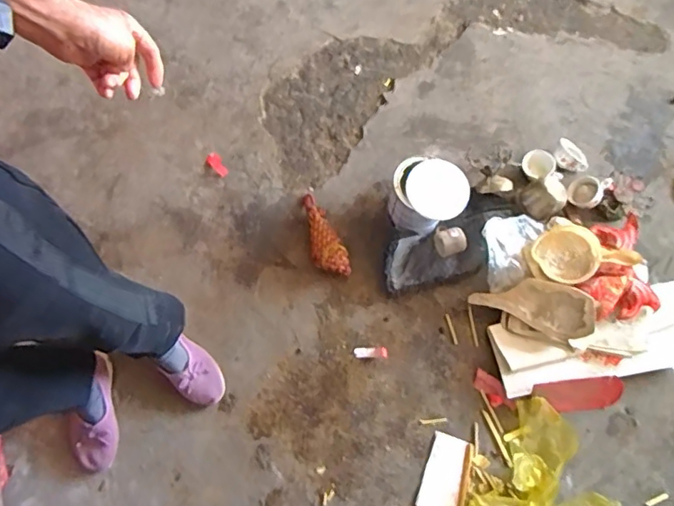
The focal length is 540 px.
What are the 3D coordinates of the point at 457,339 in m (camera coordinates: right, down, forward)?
(0.264, 0.189, 1.188)

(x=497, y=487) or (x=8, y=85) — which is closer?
(x=497, y=487)

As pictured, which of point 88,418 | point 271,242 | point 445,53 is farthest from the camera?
point 445,53

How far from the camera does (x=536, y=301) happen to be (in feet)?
3.71

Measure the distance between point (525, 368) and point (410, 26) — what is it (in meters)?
0.92

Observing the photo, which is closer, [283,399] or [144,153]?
[283,399]

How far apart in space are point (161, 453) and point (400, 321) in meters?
0.56

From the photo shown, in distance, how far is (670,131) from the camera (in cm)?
136.3

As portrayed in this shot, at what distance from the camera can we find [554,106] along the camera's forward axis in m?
1.35

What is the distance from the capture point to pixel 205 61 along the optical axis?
1.38 m

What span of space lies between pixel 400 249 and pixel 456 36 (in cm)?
62.5

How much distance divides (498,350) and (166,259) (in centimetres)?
74.2

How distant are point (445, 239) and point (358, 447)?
1.566ft

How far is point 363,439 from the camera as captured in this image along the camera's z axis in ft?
3.64

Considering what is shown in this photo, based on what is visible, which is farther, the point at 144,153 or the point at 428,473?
the point at 144,153

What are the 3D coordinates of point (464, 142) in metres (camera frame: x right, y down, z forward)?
(0.314, -0.271, 1.332)

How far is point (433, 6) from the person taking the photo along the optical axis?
1465mm

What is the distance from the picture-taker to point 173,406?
1129mm

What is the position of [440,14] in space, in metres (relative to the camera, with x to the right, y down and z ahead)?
(0.278, -0.636, 1.450)

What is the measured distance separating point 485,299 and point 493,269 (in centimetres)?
7.3

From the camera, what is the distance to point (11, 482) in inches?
42.50

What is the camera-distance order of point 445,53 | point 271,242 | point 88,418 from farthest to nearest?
1. point 445,53
2. point 271,242
3. point 88,418

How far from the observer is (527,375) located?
1112 millimetres
